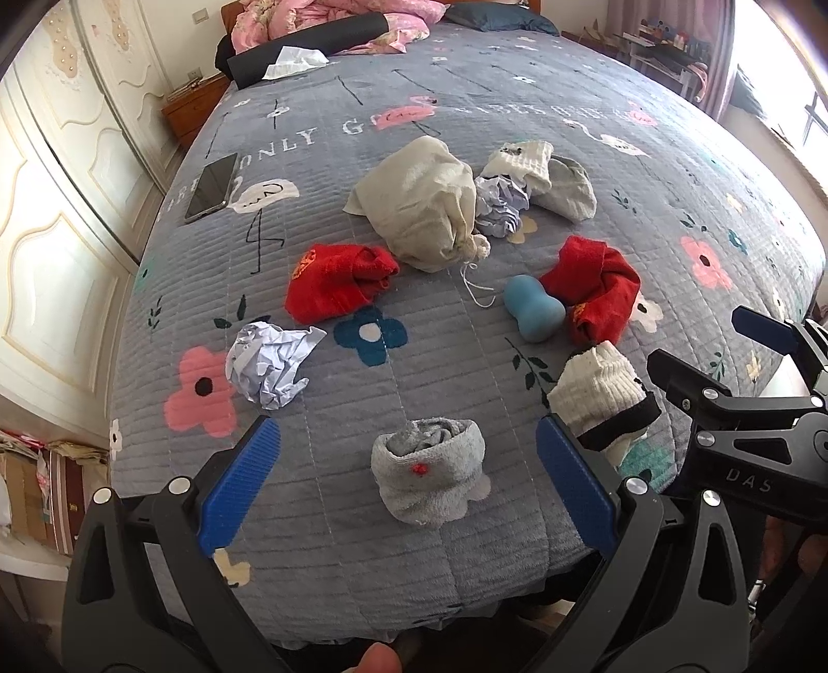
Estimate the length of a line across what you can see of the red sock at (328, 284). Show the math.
Physical span ~ 8.0 cm
Endpoints: (289, 284), (389, 285)
Apparent span = sqrt((389 - 289)**2 + (285 - 284)**2) = 100 px
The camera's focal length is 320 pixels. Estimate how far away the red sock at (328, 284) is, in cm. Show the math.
Depth = focal length * physical span / apparent span = 320 * 8.0 / 100 = 25.6 cm
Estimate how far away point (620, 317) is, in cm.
20.5
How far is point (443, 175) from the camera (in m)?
0.246
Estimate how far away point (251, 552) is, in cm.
17.5
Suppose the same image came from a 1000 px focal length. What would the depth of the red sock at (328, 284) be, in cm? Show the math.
Depth = focal length * physical span / apparent span = 1000 * 8.0 / 100 = 80.0 cm
